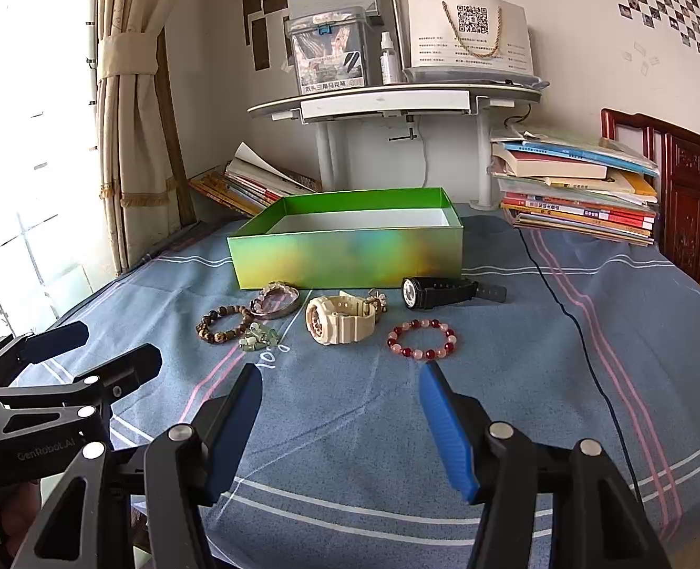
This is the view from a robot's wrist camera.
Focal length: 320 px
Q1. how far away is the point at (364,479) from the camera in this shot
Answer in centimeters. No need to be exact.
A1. 17 centimeters

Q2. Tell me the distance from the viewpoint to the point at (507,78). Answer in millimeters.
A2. 374 millimeters

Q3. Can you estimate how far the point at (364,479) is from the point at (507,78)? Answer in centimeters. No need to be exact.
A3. 53 centimeters

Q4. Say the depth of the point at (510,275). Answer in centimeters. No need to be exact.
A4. 37 centimeters

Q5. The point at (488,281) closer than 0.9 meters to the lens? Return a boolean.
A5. True

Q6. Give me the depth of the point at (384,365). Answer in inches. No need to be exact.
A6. 10 inches

